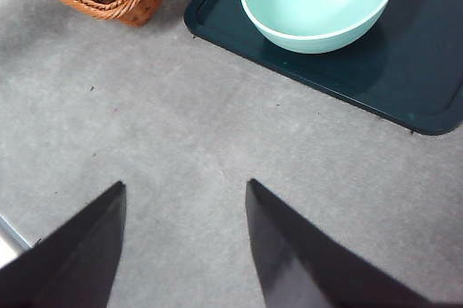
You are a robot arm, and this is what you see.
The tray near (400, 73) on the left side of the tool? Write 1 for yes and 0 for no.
0
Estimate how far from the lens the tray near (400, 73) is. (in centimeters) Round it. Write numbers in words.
Thirty-three centimetres
